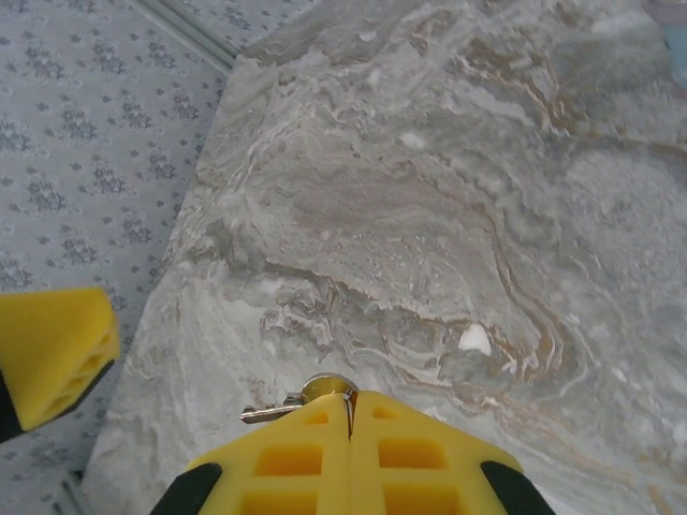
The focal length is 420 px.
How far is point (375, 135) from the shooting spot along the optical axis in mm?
391

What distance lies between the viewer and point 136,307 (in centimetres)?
67.5

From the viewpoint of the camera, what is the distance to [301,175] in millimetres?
454

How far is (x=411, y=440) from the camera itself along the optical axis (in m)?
0.071

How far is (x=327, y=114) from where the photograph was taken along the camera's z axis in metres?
0.458

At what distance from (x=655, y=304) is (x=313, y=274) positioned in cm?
25.5

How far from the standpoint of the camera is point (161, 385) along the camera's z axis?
1.663 feet

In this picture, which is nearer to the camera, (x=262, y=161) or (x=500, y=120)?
(x=500, y=120)

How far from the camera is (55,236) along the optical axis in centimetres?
59.7

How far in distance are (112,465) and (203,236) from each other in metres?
0.312

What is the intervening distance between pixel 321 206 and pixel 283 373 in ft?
0.527

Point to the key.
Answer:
(321, 385)

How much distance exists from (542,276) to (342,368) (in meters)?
0.159

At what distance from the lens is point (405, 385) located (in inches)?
11.04

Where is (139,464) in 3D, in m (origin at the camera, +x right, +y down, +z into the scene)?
(-0.239, 0.239, 0.481)

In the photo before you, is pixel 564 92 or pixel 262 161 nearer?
pixel 564 92

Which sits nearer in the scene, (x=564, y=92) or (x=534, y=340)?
(x=534, y=340)

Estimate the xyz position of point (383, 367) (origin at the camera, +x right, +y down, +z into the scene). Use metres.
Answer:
(0.027, 0.078, 0.297)
